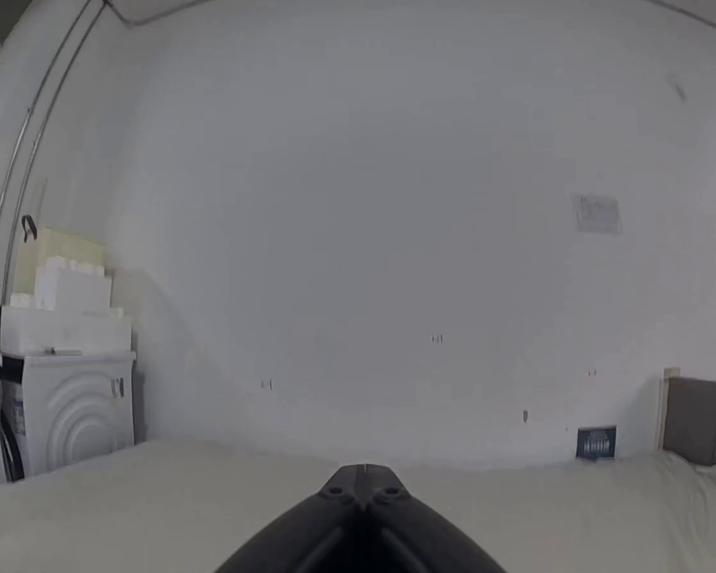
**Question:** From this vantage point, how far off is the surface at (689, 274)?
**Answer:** Somewhere near 115 cm.

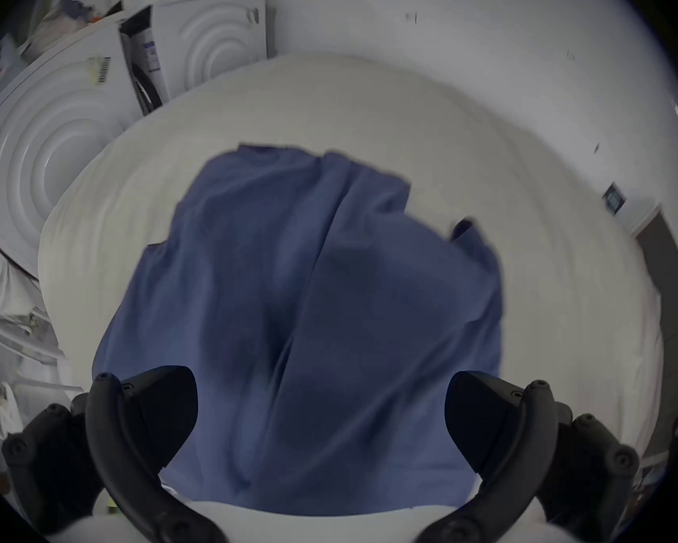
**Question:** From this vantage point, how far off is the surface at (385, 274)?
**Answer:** Somewhere near 18 cm.

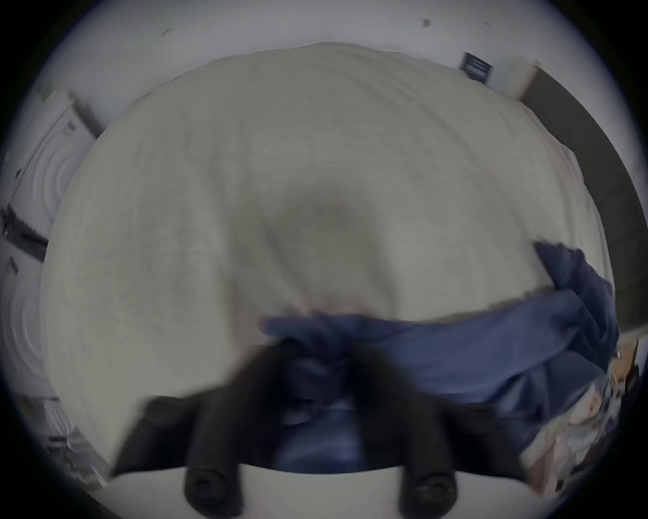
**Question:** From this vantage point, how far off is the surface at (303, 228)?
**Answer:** Somewhere near 13 cm.

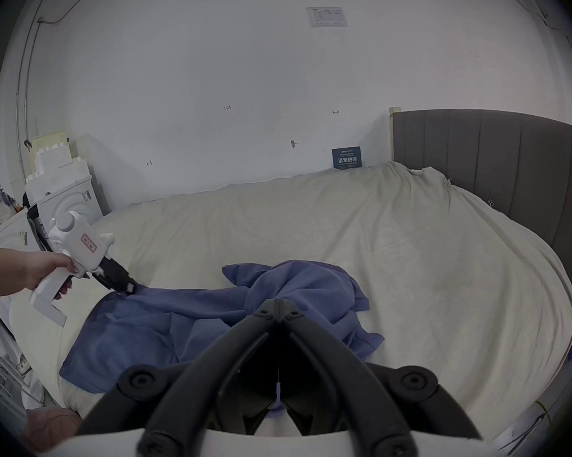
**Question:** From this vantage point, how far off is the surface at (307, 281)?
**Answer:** Somewhere near 23 cm.

